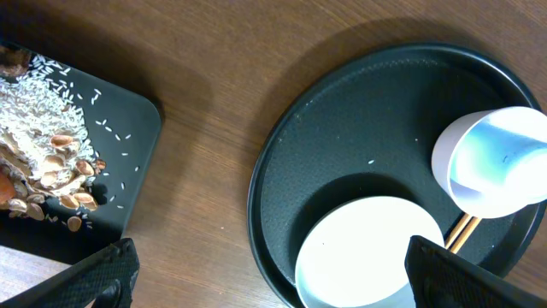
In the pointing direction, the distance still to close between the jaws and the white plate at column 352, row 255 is 18.6 centimeters.
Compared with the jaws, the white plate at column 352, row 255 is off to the right.
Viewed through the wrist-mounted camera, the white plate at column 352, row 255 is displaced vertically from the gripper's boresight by 19.4 centimeters down.
